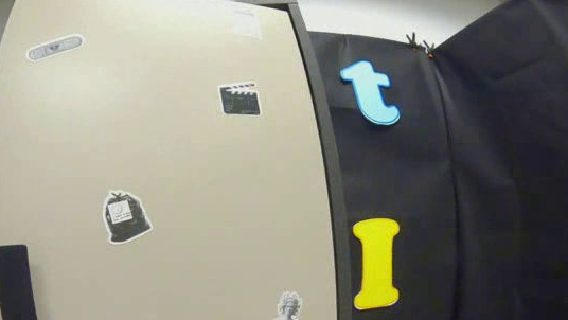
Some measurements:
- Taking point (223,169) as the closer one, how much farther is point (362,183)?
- Roughly 64.3 cm.
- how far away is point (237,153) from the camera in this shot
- Depth: 33.1 cm.
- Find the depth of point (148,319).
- Somewhere near 24.9 cm.
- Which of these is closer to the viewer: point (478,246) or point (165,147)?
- It looks like point (165,147) is nearer.
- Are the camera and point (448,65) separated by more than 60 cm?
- Yes
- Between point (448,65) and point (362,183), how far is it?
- Best guess: 64.1 cm.
